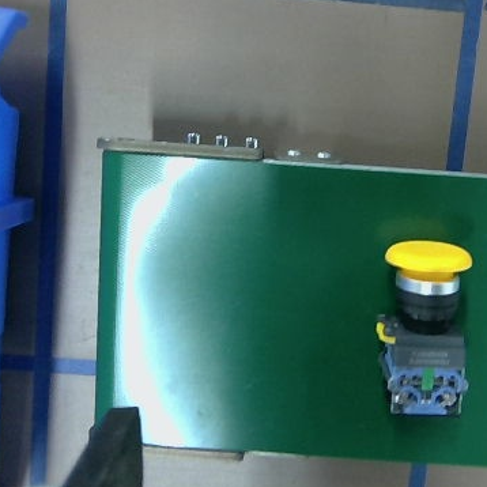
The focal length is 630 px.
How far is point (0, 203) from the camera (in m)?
0.34
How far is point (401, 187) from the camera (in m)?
0.31
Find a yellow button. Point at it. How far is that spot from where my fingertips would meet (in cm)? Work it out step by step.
Where the fingertips would meet: pixel (339, 419), depth: about 16.0 cm
Yellow button: pixel (421, 259), depth: about 30.0 cm
Ahead = object depth - fingertip depth = 30.0 - 16.0 = 14.0 cm
Right of the fingertips: about 5.0 cm
Down from the fingertips: about -2.6 cm
Total distance = sqrt(ahead^2 + right^2 + down^2) = sqrt(14.0^2 + 5.0^2 + (-2.6)^2) = 15.1 cm
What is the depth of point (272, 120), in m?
0.37
